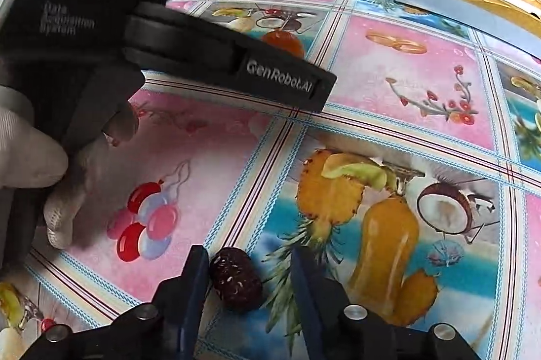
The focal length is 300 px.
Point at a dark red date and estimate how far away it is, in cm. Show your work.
Pixel: (235, 280)
Edge pixels: (216, 292), (258, 268)
Apparent span = √((258 - 216)² + (292 - 268)²) = 48 px
Physical span ≈ 2.0 cm
Depth = focal length × physical span / apparent span = 300 × 2.0 / 48 = 12.5 cm
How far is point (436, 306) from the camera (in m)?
0.104
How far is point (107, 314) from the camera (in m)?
0.120
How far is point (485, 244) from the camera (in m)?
0.115
